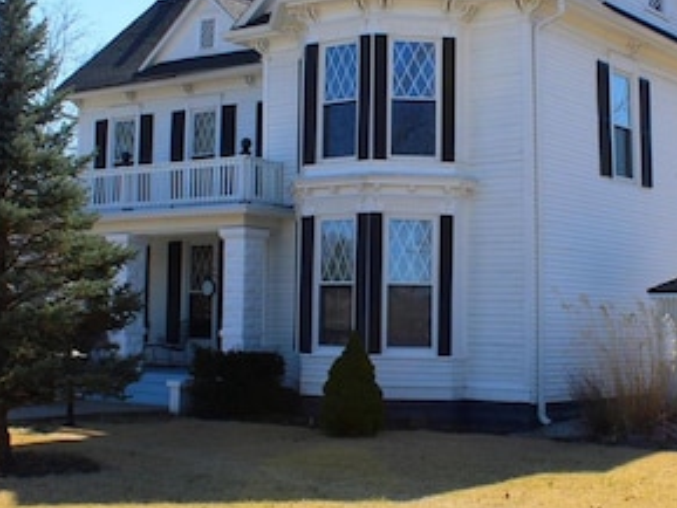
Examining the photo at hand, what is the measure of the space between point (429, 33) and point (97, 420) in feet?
29.3

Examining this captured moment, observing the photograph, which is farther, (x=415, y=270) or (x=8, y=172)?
(x=415, y=270)

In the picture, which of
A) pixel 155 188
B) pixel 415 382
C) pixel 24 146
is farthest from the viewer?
pixel 155 188

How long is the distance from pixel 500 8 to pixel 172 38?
10139 millimetres

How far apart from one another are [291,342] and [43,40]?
8.64 meters

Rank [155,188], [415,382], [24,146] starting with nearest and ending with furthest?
[24,146] → [415,382] → [155,188]

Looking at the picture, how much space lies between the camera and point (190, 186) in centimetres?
2197

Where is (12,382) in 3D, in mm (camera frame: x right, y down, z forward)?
(-3971, 1572, 13793)

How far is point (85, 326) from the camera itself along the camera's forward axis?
15.7 m

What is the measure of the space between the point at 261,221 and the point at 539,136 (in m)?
5.72

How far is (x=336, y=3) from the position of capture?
19.2 metres

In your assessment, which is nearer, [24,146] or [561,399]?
[24,146]

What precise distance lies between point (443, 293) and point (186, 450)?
5.32 meters

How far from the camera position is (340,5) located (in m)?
19.2

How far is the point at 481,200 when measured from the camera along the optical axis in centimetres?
1881

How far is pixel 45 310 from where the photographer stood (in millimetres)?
13927

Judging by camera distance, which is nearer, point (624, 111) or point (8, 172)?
point (8, 172)

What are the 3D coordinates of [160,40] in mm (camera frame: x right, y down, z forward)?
(-4278, -5157, 26734)

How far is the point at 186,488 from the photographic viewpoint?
40.6 ft

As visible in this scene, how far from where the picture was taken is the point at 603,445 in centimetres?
1635

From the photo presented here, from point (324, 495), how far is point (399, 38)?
9.49 metres

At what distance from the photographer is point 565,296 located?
19043mm

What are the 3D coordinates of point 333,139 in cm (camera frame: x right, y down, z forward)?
(-7, -204, 1946)
